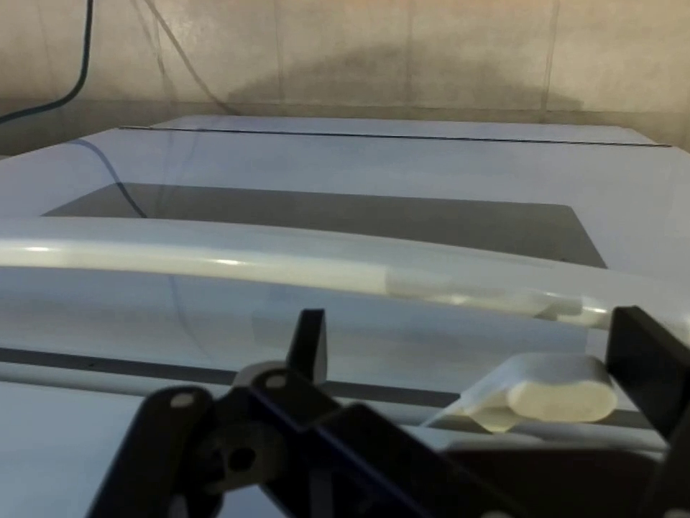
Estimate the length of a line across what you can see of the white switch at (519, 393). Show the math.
Physical size ≈ 2.1 cm
Edges: (515, 355), (522, 422)
Size in pixels = √((522 − 515)² + (422 − 355)²) = 67 px
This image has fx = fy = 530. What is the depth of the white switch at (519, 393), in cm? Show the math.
Depth = focal length × physical size ÷ size in pixels = 530 × 2.1 ÷ 67 = 16.6 cm
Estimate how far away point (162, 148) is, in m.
0.632
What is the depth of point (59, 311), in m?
0.268
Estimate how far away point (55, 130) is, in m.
1.085
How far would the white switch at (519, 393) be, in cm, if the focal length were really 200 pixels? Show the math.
Depth = focal length × physical size ÷ size in pixels = 200 × 2.1 ÷ 67 = 6.3 cm
